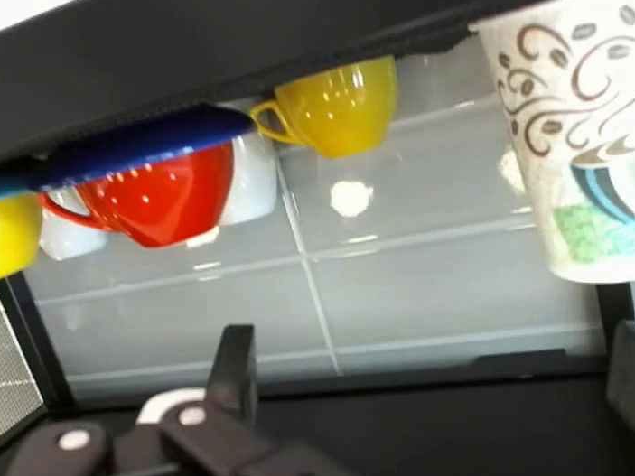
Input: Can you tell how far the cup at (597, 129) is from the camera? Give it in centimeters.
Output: 25.1
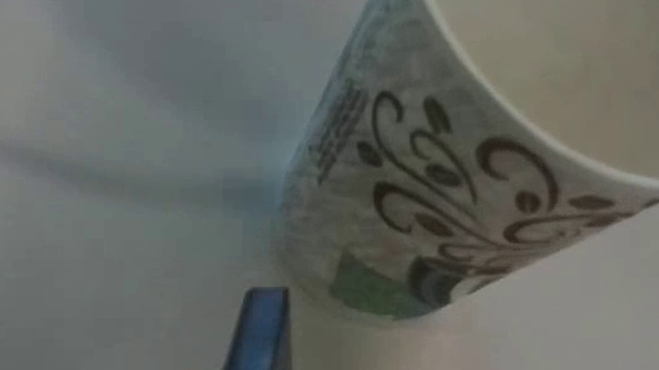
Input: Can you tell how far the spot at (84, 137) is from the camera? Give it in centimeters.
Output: 25.1
